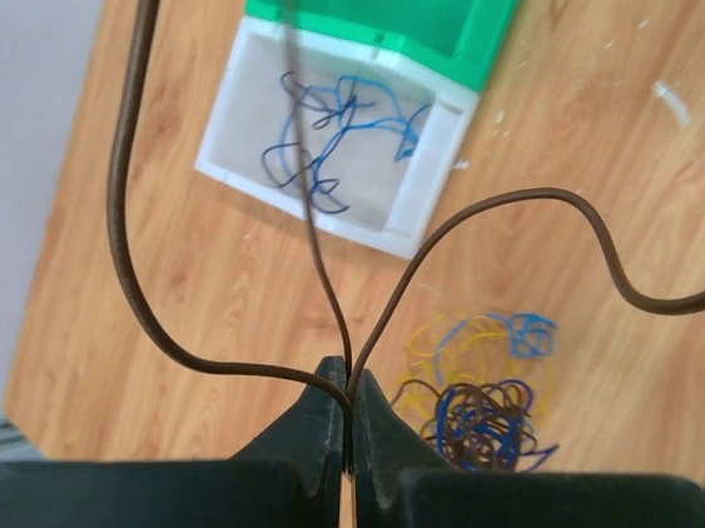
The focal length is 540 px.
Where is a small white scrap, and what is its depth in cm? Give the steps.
Location: (660, 88)
Edges: (655, 82), (690, 122)
Size in pixels = sqrt((690 - 655)^2 + (122 - 82)^2) = 53 px
Physical size ≈ 3.3 cm
Depth = focal length * physical size / size in pixels = 540 * 3.3 / 53 = 33.6 cm
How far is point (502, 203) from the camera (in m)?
0.382
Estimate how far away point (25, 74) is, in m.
0.574
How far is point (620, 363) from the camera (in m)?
0.345
